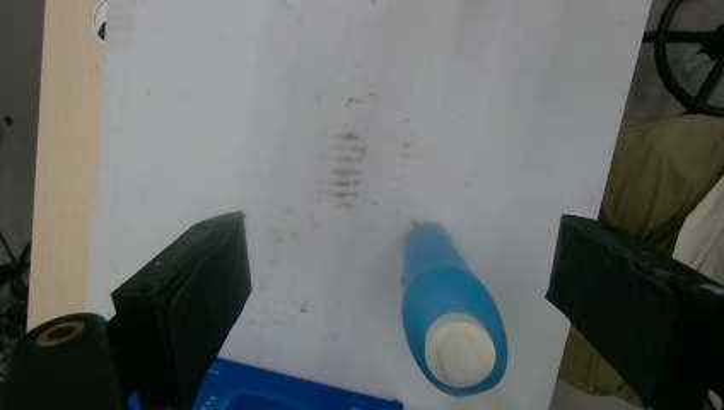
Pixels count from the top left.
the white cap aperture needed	0.031 meters
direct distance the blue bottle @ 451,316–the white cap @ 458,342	0.016 meters
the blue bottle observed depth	0.181 meters
